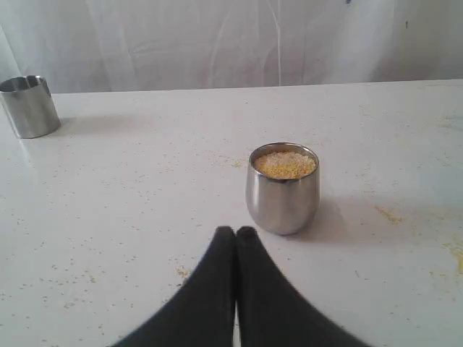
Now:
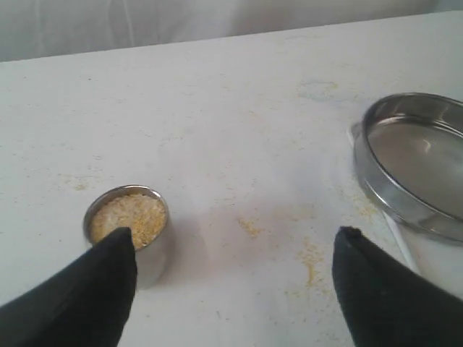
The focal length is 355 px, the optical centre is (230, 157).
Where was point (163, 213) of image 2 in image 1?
[314, 163]
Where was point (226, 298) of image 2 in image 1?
[365, 262]
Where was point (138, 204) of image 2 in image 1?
[292, 157]
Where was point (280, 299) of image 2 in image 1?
[424, 276]
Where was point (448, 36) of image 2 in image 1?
out of view
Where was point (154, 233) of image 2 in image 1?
[306, 173]
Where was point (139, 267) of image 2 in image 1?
[292, 197]
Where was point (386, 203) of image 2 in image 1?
out of view
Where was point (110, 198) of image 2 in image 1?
[268, 151]
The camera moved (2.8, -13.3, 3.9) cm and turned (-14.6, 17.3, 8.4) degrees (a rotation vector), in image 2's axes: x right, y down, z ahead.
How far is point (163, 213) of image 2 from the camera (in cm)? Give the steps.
In image 1: (314, 163)
Lens distortion: small
With the camera's turn undone = (314, 163) rotated by (14.6, -17.3, -8.4) degrees = (199, 67)
Parallax in y = 67 - 213 = -146 px
Pixels from centre = 67 - 157 = -90 px
Depth = (focal length * move down - pixels from centre * move ahead) / parallax = (355 * (-13.3) - (-90) * 3.9) / (-146) = (-4721.5 - (-351)) / (-146) = -4370.5 / (-146) = 29.9 cm
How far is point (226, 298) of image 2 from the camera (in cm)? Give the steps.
In image 1: (365, 262)
Lens distortion: small
With the camera's turn undone = (365, 262) rotated by (14.6, -17.3, -8.4) degrees = (255, 154)
Parallax in y = 154 - 298 = -144 px
Pixels from centre = 154 - 157 = -3 px
Depth = (focal length * move down - pixels from centre * move ahead) / parallax = (355 * (-13.3) - (-3) * 3.9) / (-144) = (-4721.5 - (-11.7)) / (-144) = -4709.8 / (-144) = 32.7 cm
